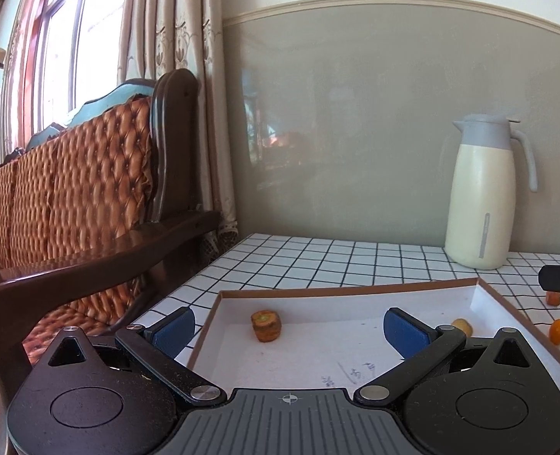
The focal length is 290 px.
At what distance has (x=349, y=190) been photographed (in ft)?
2.072

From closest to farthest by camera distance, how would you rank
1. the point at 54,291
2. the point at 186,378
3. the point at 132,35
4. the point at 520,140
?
the point at 186,378 < the point at 54,291 < the point at 520,140 < the point at 132,35

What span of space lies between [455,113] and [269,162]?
1.461ft

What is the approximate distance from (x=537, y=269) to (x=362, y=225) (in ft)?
1.348

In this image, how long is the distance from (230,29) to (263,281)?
0.634 metres

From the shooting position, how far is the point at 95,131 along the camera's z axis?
62.0 centimetres

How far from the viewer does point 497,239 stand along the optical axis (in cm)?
40.4

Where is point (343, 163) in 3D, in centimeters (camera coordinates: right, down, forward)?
(14.0, -14.3, 62.1)

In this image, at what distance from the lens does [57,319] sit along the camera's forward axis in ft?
1.955

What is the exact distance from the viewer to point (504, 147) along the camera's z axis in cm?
37.4

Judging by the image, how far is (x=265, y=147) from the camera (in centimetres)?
67.4

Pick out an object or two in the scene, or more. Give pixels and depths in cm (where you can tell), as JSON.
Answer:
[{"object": "orange cushion", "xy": [78, 190], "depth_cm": 64.2}, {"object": "grey lid", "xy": [487, 118], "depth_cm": 37.3}, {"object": "small tan round fruit", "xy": [462, 325]}]

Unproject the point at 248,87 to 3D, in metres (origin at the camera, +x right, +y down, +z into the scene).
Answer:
(-0.079, -0.343, 0.646)

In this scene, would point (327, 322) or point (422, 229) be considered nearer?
point (327, 322)

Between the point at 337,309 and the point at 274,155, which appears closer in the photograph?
the point at 337,309

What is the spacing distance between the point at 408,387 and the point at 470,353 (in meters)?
0.036

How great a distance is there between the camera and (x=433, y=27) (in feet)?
1.497

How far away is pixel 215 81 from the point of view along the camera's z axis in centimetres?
61.6
